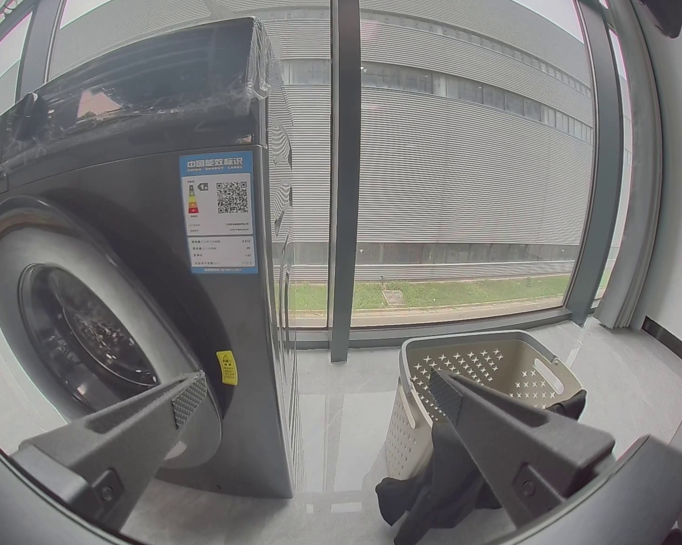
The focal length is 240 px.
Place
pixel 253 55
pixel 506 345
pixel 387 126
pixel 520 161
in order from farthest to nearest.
pixel 520 161
pixel 387 126
pixel 506 345
pixel 253 55

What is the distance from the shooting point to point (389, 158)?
31.76 inches

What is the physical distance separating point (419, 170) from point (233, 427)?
3.041 ft

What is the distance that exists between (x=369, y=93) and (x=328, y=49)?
8.47 inches

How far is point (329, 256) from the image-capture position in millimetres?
862

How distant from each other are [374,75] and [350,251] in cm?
62.2

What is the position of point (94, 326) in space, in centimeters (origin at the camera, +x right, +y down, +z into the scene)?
(-44.2, 11.1, 29.9)

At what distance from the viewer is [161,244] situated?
0.188 m

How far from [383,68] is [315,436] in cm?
120.5

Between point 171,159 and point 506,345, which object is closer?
point 171,159

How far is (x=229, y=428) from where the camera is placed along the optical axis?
30.0 centimetres

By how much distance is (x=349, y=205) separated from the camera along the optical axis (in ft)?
2.306

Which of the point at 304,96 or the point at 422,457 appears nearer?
the point at 422,457

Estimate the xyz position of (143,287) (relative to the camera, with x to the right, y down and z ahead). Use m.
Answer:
(-0.169, 0.016, 0.166)

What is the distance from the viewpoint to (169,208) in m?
0.176

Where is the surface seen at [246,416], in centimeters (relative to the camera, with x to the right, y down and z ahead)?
(-12.5, 20.3, 29.1)

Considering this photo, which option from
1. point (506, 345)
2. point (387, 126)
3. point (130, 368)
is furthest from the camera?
point (387, 126)

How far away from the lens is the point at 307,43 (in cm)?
60.2

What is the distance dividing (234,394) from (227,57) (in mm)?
360

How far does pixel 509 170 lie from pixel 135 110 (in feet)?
3.962

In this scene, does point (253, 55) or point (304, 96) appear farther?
point (304, 96)

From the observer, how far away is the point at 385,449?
0.597 meters

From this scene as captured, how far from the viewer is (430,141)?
79.5 cm
